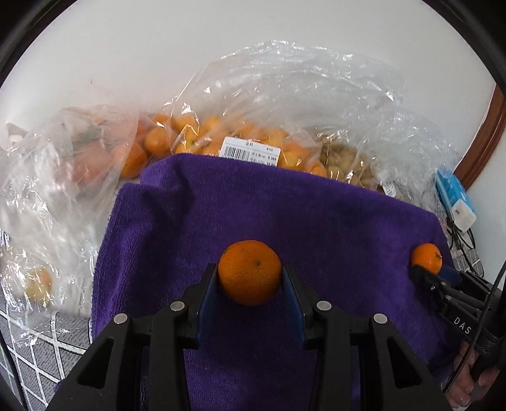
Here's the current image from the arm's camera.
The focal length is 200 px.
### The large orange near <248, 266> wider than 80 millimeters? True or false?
False

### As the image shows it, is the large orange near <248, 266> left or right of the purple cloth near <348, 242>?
Left

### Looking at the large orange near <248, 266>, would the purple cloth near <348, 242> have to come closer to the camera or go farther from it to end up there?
Closer

